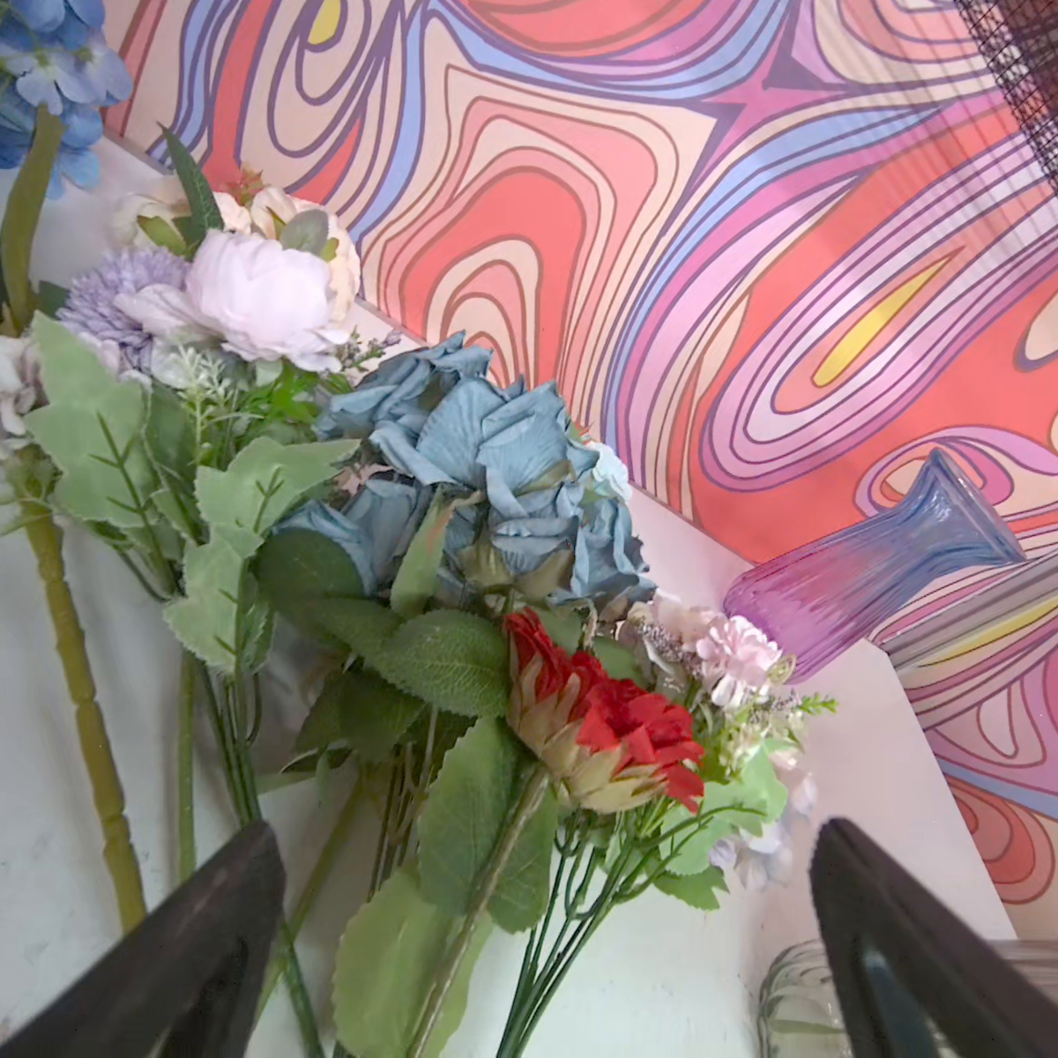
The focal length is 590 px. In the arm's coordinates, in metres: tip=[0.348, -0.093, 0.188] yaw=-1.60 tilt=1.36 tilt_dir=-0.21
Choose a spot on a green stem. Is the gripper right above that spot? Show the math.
Green stem: at (533, 791)
Spot straight below the gripper: (182, 1040)
Offset right in the image ~ 0.068 m
Offset up in the image ~ 0.061 m
Image right, in the arm's axes = (cos(yaw), sin(yaw)) = (cos(-1.60), sin(-1.60)) = (-0.029, -1.000)
Image up, in the arm's axes = (-sin(yaw), cos(yaw)) = (1.000, -0.029)
Move = offset right * image right + offset up * image up = 0.068 * (-0.029, -1.000) + 0.061 * (1.000, -0.029) = (0.059, -0.070) m
New position = tip + move = (0.348, -0.093) + (0.059, -0.070) = (0.407, -0.163) m
Distance to move = sqrt(0.059**2 + (-0.070)**2) = 0.092 m
Lined up (within 0.02 m)? 0.092 >= 0.02, so no
